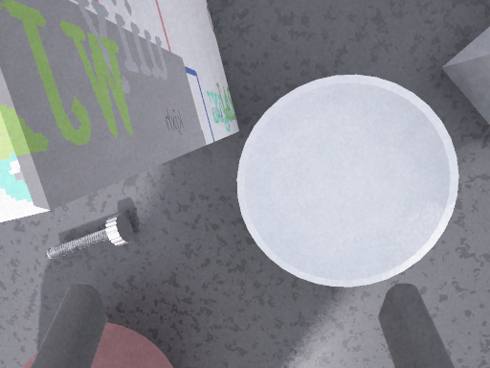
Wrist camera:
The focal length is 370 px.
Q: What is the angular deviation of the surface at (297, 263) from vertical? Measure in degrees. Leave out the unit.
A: 27
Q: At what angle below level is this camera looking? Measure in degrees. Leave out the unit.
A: 77
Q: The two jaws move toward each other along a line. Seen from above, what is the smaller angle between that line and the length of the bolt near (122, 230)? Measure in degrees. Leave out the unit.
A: 21
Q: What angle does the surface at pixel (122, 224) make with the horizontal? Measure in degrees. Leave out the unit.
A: 90
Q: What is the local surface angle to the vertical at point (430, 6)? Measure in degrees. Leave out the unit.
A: 90
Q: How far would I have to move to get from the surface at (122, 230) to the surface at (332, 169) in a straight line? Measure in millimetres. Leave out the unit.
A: 101
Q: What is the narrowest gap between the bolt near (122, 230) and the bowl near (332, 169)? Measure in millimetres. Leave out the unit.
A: 60
